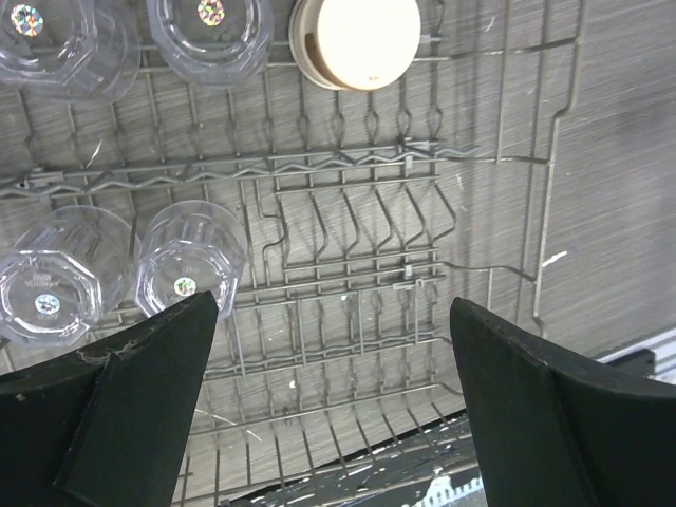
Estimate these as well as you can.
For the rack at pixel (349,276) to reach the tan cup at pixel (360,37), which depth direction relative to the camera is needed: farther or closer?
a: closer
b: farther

a

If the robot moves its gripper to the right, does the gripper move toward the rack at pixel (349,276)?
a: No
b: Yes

b

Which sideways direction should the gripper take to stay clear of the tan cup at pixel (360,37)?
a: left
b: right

a

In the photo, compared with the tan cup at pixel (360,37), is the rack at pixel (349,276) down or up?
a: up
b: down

b

